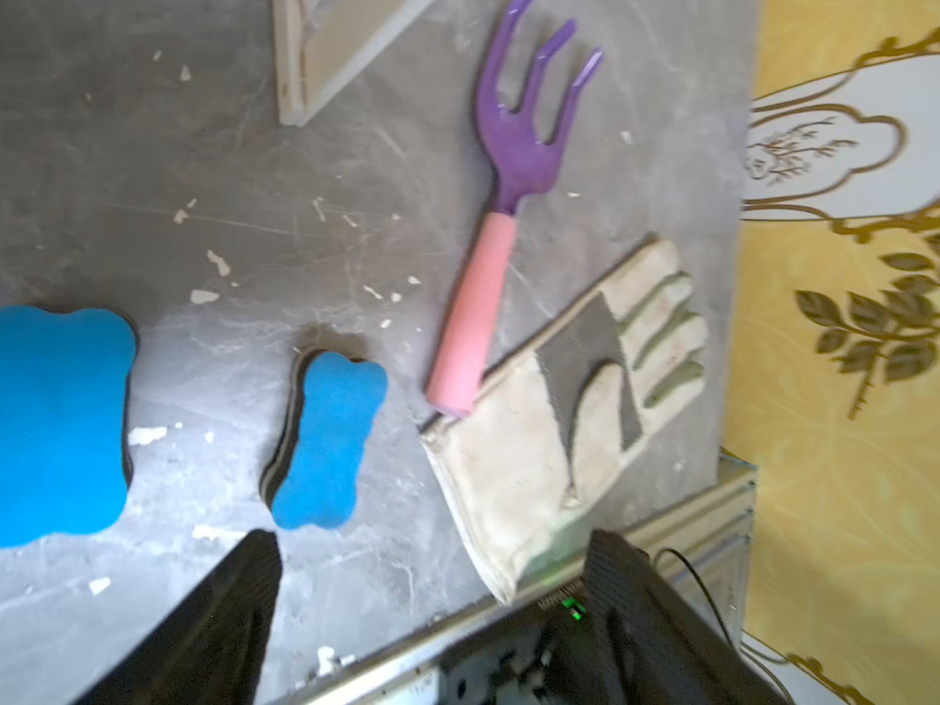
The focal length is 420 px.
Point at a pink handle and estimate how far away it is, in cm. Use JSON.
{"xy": [458, 366], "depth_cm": 21.7}
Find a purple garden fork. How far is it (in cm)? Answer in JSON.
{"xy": [525, 160], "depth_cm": 24.1}
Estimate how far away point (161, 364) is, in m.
0.164
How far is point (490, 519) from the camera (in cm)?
25.7
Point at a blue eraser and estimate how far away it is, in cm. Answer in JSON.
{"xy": [49, 361], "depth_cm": 13.3}
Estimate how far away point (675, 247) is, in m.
0.344
